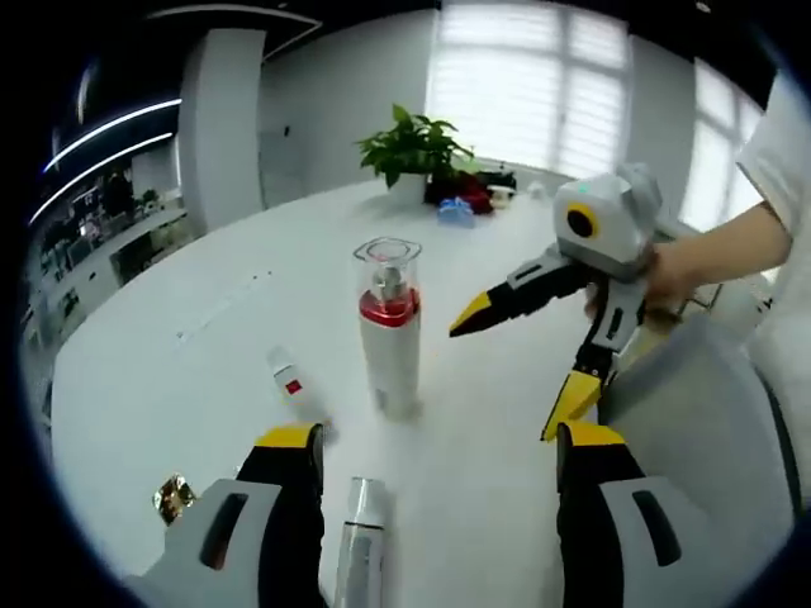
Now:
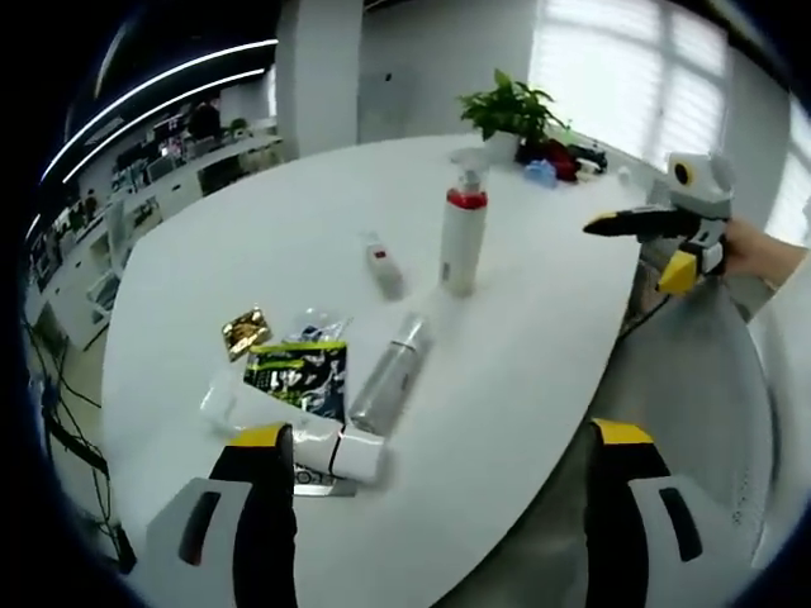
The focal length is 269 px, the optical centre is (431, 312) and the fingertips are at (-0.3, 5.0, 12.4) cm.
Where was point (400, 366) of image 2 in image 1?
[367, 551]
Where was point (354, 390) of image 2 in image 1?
[330, 589]
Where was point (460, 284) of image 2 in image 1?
[401, 408]
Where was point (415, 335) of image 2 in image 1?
[364, 503]
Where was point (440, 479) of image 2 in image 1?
out of view
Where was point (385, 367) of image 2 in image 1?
[347, 558]
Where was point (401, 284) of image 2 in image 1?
[329, 425]
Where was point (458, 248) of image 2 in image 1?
[391, 374]
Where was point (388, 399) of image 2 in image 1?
[368, 590]
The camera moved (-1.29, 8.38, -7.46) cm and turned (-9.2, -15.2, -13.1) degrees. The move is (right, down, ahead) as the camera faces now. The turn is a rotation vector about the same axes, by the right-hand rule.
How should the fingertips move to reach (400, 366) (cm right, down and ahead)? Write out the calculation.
Same point in image 1: (367, 551)
Lens distortion: too large to triangulate
Depth ≈ 23.3 cm
Right of the camera ≈ -2.8 cm
Down from the camera ≈ 4.8 cm
From the fingertips = (right, down, depth) - fingertips = (-2.8, 4.8, 23.3) - (-0.3, 5.0, 12.4) = (-2.5, -0.2, 10.9) cm
Between the fingers? no
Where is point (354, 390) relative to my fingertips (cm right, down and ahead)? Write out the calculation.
Same point in image 1: (330, 589)
Lens distortion: too large to triangulate
Depth ≈ 24.0 cm
Right of the camera ≈ -7.4 cm
Down from the camera ≈ 7.5 cm
From the fingertips = (right, down, depth) - fingertips = (-7.4, 7.5, 24.0) - (-0.3, 5.0, 12.4) = (-7.1, 2.5, 11.6) cm
Between the fingers? no
